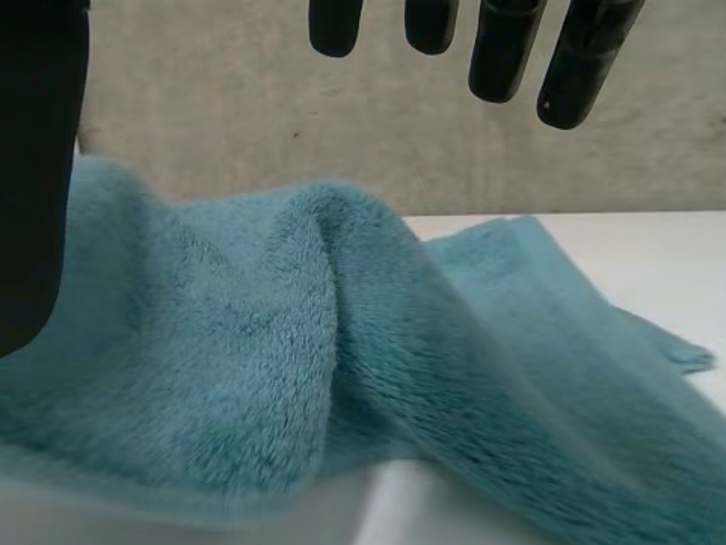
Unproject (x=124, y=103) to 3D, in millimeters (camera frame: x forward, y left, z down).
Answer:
(785, 327, -232)

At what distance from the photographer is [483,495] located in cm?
19.7

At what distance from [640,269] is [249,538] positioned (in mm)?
317

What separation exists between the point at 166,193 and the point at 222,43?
224 millimetres

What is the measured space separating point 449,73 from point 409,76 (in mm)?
42

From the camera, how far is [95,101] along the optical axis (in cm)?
80.4

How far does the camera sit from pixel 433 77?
0.61 meters

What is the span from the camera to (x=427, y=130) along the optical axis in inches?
24.80

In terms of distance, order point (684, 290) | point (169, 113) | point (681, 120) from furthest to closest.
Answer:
1. point (169, 113)
2. point (681, 120)
3. point (684, 290)

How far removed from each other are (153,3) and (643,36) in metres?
0.56

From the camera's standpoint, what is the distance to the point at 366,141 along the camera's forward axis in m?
0.66

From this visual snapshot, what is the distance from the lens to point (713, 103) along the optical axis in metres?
0.53

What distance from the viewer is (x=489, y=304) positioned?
0.31m

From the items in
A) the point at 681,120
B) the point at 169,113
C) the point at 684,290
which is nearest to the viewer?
the point at 684,290

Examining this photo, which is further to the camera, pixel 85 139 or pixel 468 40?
pixel 85 139

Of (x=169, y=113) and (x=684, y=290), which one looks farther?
(x=169, y=113)

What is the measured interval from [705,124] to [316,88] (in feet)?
1.25

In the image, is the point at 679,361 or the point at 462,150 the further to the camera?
the point at 462,150

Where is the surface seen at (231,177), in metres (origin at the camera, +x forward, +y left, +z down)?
(0.749, 0.168, -0.122)

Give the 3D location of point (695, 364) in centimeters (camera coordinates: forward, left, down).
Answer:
(26.3, -14.0, 3.9)

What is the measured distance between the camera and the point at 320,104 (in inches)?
26.34

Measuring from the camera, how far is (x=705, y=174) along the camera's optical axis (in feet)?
1.78

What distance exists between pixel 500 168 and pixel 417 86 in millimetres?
120
